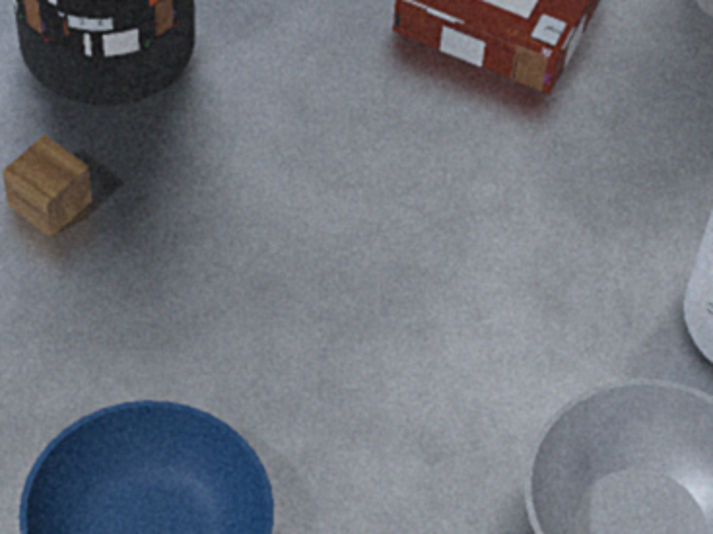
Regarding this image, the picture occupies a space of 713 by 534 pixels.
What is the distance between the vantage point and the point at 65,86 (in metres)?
1.089

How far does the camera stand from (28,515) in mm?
946

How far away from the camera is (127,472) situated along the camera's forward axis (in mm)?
982

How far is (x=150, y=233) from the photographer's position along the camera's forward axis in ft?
3.470

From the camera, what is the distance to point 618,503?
0.987 meters

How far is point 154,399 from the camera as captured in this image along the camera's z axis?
3.313ft

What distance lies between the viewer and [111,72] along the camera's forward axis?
3.526 feet

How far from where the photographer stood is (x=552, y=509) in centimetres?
97.2

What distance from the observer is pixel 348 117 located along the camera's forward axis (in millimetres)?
1100
